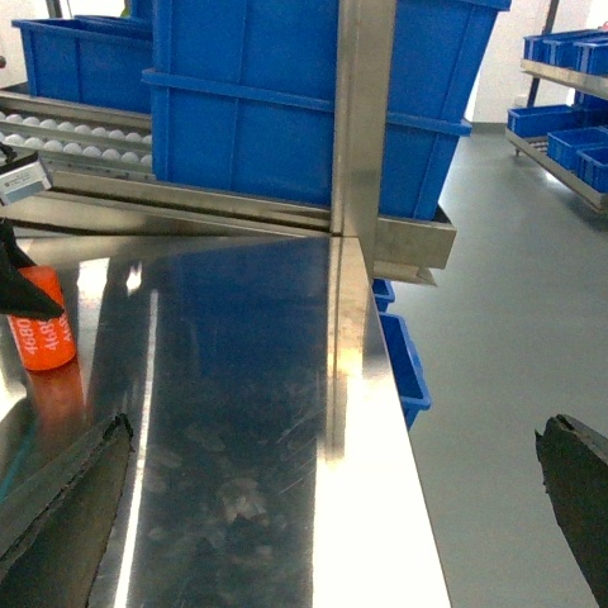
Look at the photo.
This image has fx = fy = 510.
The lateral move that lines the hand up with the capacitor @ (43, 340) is twenty-two centimetres to the left.
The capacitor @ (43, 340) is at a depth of forty-three centimetres.
